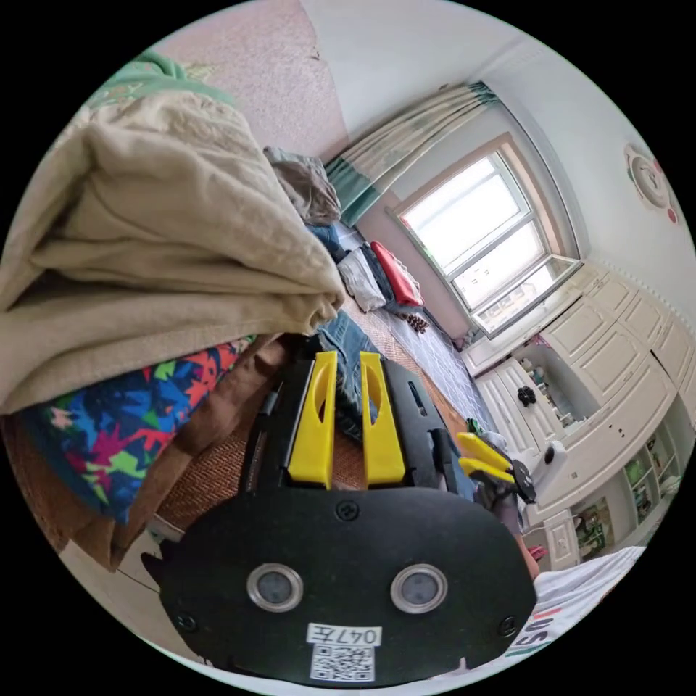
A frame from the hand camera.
For this image, is the camera closer to the surface at (x=241, y=371) or not, when compared with the surface at (x=383, y=209)?
Answer:
yes
For this image, is the camera closer to the surface at (x=454, y=315) or not, when compared with the surface at (x=415, y=238)?
Answer:
no
For this image, is the camera closer to the surface at (x=524, y=398) or not, when compared with the surface at (x=500, y=380)?
Answer:
yes
How far away from the viewer does the surface at (x=505, y=375) sit? In metres, please.
Answer:
2.74 m
